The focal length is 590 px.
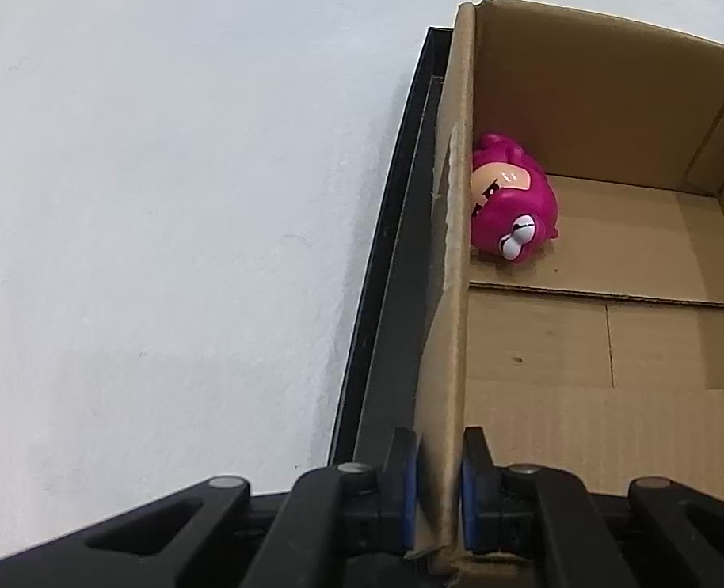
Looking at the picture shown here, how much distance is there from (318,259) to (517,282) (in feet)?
0.317

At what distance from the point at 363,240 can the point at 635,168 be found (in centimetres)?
14.6

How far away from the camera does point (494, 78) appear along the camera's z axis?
0.244 metres

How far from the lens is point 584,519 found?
81 mm

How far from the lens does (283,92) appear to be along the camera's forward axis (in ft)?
1.131

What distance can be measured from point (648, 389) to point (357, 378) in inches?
5.10

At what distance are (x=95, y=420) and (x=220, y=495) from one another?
0.661 ft

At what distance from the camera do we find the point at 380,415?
10.03 inches

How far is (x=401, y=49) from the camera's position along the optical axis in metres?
0.358

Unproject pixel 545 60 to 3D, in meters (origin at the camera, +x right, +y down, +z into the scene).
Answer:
(0.077, -0.101, 0.232)

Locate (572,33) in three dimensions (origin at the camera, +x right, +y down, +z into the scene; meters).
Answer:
(0.085, -0.109, 0.218)

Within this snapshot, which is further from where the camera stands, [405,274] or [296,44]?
[296,44]

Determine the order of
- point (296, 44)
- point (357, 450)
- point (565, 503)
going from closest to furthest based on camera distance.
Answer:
point (565, 503)
point (357, 450)
point (296, 44)

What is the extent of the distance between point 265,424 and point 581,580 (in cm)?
20.5

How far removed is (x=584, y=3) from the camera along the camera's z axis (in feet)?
1.247

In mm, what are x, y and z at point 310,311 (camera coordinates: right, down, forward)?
(-24, 8, 278)

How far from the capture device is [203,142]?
1.086 ft

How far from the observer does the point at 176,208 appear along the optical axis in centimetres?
31.1

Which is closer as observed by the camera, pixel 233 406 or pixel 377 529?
pixel 377 529

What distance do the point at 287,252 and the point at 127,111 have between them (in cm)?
16.0

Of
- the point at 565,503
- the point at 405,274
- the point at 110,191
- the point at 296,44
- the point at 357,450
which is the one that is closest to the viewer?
the point at 565,503

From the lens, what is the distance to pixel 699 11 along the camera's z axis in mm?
379

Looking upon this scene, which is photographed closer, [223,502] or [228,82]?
[223,502]
